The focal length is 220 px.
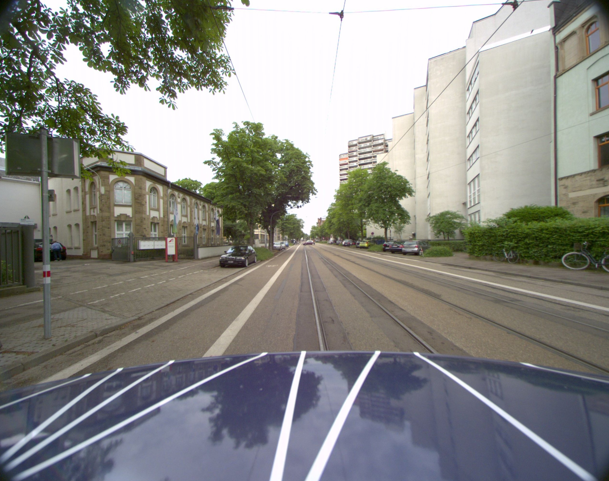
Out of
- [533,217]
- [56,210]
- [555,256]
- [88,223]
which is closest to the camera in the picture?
[555,256]

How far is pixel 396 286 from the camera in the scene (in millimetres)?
7635

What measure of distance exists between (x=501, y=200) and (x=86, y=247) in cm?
3900

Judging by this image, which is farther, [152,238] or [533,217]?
[152,238]

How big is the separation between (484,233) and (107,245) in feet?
92.9

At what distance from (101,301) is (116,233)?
1642cm

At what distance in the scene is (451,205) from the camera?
94.1 ft

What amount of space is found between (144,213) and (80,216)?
6.68 m

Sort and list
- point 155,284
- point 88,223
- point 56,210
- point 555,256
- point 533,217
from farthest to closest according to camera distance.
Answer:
point 56,210, point 88,223, point 533,217, point 555,256, point 155,284

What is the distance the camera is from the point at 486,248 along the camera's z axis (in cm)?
1380

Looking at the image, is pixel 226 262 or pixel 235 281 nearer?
pixel 235 281

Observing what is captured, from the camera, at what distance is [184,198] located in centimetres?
2726

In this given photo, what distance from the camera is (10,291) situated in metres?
6.75

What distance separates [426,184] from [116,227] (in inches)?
1567

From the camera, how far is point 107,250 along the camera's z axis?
60.7 feet

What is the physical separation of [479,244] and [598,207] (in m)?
6.70

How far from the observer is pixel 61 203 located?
2285cm

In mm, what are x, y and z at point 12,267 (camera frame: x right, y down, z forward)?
(-8965, 817, 6728)

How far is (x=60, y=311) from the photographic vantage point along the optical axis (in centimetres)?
553

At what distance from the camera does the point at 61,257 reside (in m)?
19.3

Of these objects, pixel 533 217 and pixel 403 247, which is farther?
pixel 403 247

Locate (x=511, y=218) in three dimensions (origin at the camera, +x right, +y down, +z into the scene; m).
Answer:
(12.30, -1.32, 13.06)

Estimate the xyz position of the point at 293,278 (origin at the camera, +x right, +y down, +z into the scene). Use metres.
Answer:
(-0.49, 1.69, 9.72)
